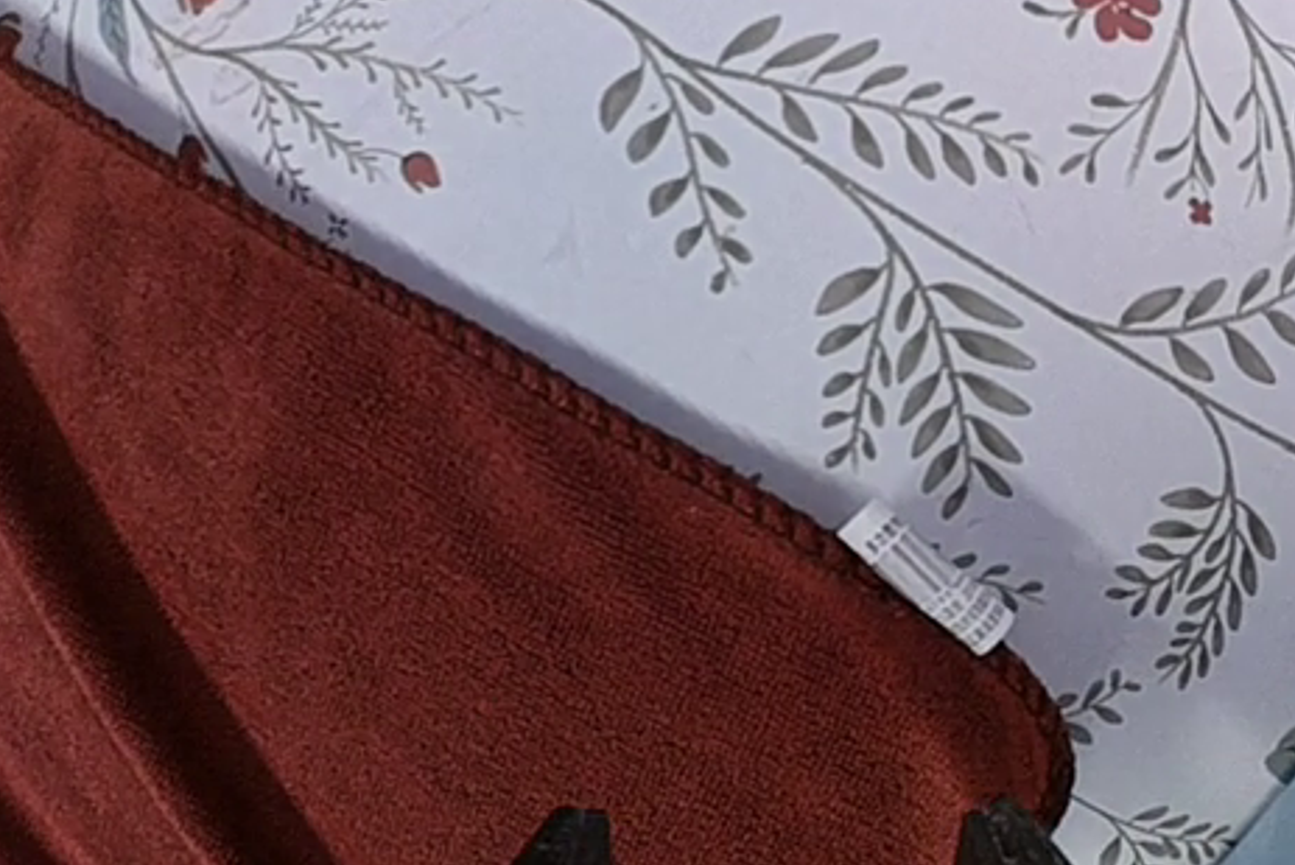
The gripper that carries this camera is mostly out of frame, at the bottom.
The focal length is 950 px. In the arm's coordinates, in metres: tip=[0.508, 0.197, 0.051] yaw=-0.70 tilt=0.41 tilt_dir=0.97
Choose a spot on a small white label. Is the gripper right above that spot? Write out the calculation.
Small white label: pixel (924, 578)
Spot straight below the gripper: (793, 708)
Offset right in the picture ≈ 0.019 m
Offset up in the picture ≈ 0.020 m
Picture right, in the arm's axes = (cos(yaw), sin(yaw)) = (cos(-0.70), sin(-0.70)) = (0.765, -0.644)
Picture up, in the arm's axes = (-sin(yaw), cos(yaw)) = (0.644, 0.765)
Move = offset right * picture right + offset up * picture up = 0.019 * (0.765, -0.644) + 0.020 * (0.644, 0.765) = (0.027, 0.003) m
Target = tip + move = (0.508, 0.197) + (0.027, 0.003) = (0.535, 0.200) m
Distance to move = sqrt(0.027^2 + 0.003^2) = 0.027 m
Lined up (within 0.02 m)? 0.027 >= 0.02, so no
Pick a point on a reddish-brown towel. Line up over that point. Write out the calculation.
Reddish-brown towel: pixel (278, 586)
Spot straight below the gripper: (793, 708)
Offset right in the picture ≈ -0.082 m
Offset up in the picture ≈ 0.016 m
Picture right, in the arm's axes = (cos(yaw), sin(yaw)) = (cos(-0.70), sin(-0.70)) = (0.765, -0.644)
Picture up, in the arm's axes = (-sin(yaw), cos(yaw)) = (0.644, 0.765)
Move = offset right * picture right + offset up * picture up = -0.082 * (0.765, -0.644) + 0.016 * (0.644, 0.765) = (-0.052, 0.065) m
Target = tip + move = (0.508, 0.197) + (-0.052, 0.065) = (0.456, 0.262) m
Distance to move = sqrt((-0.052)^2 + 0.065^2) = 0.083 m
Lined up to begin with (within 0.02 m)? 0.083 >= 0.02, so no
